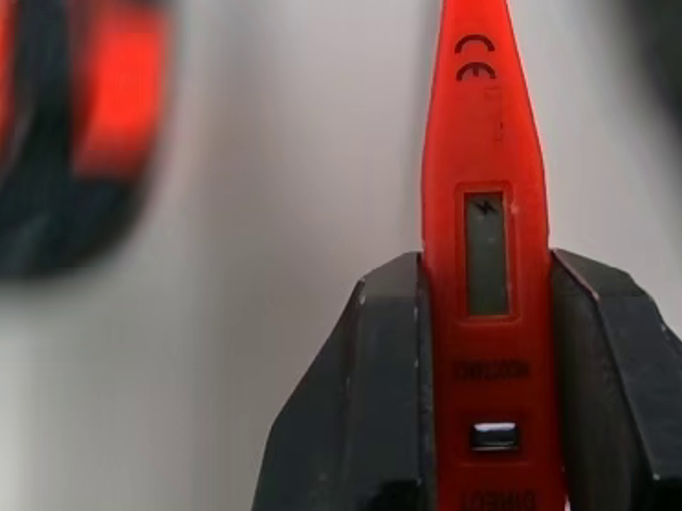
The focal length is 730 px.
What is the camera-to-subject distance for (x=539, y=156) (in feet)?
0.30

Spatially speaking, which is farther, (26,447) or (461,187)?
(26,447)

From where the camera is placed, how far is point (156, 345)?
0.12 m

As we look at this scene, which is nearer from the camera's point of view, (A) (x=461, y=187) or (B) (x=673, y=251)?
(A) (x=461, y=187)

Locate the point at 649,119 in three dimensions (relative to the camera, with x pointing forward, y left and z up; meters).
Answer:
(0.133, -0.059, 0.026)

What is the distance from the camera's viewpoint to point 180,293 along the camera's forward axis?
0.407ft

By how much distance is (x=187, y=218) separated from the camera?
0.421ft

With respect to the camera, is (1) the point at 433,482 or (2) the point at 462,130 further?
(2) the point at 462,130

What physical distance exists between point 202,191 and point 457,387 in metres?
0.07

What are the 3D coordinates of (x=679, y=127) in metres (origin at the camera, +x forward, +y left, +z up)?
(0.133, -0.065, 0.025)

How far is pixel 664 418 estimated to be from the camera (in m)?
0.06

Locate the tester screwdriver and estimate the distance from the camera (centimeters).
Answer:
[484,259], 8.7 centimeters

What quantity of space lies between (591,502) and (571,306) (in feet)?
0.07

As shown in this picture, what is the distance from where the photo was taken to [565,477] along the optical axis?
3.16 inches

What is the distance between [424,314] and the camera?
7.9 centimetres

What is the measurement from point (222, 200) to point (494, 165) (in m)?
0.06

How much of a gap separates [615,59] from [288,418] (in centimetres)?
10.6

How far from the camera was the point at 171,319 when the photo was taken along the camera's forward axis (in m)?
0.12
